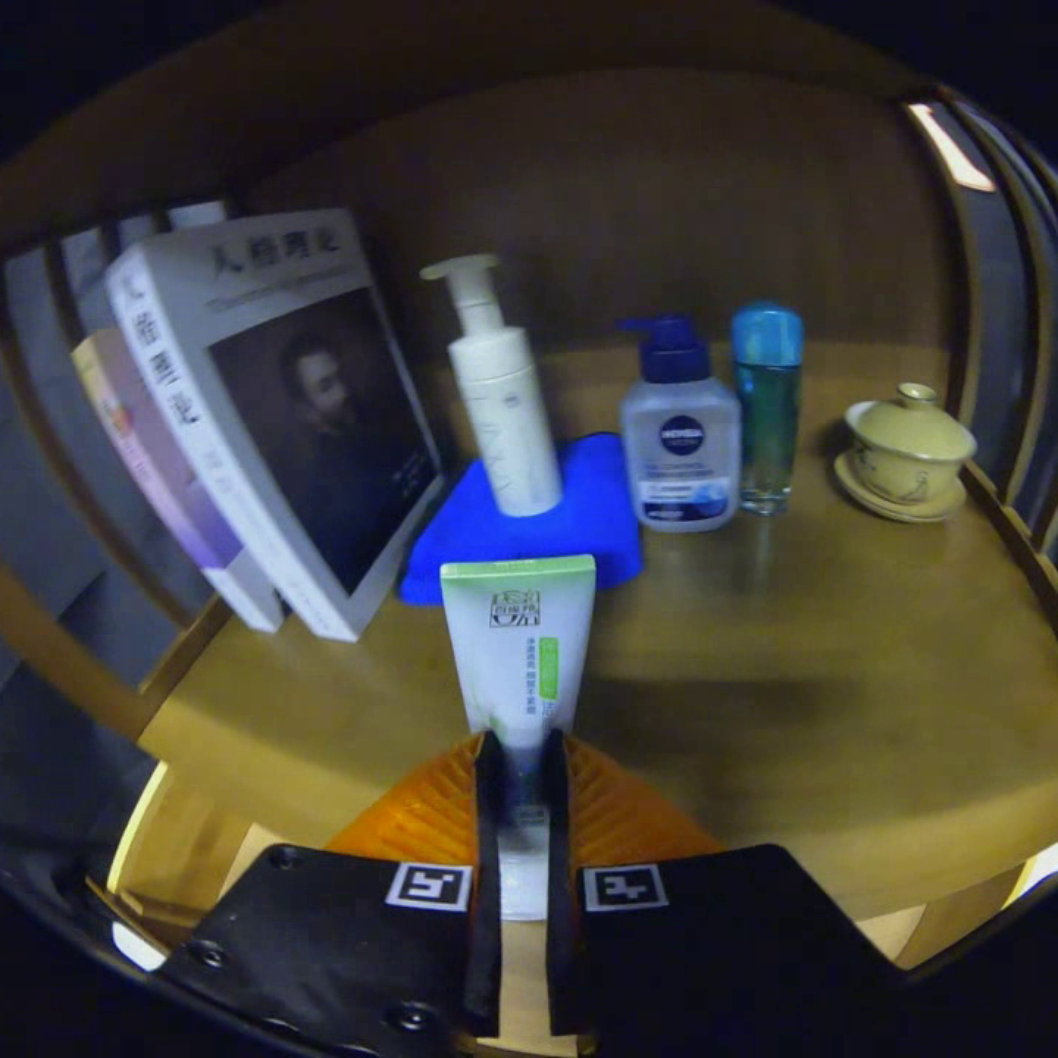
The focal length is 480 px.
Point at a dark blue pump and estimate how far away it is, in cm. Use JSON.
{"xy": [682, 441], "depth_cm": 22.8}
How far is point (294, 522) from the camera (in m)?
0.23
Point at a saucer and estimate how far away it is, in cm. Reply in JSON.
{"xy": [902, 512], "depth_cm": 22.1}
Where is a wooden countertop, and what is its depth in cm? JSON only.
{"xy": [828, 691], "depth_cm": 17.3}
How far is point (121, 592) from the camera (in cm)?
23.0
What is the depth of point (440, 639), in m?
0.25
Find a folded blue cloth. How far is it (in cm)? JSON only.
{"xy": [594, 529], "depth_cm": 26.4}
